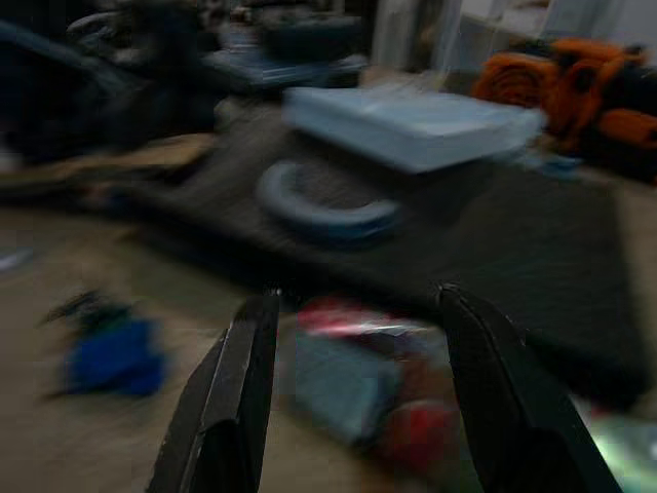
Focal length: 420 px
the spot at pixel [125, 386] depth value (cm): 17.8
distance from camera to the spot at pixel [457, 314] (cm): 9.6
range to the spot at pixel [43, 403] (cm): 17.1
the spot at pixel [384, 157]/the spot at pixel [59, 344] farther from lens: spot at pixel [384, 157]
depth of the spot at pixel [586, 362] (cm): 17.0
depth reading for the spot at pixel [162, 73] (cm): 29.8
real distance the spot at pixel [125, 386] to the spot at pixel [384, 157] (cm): 19.6
